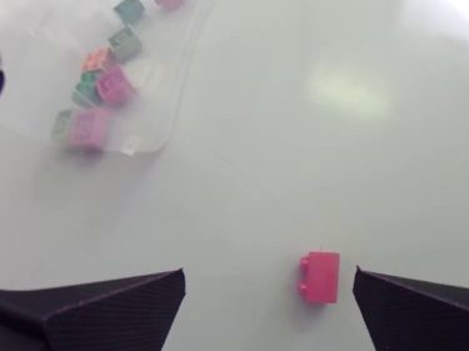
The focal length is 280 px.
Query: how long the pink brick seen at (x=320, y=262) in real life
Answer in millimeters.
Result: 31 mm
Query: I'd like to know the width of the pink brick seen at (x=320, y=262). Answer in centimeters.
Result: 2.0 cm
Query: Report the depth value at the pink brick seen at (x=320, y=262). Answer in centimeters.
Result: 16.9 cm
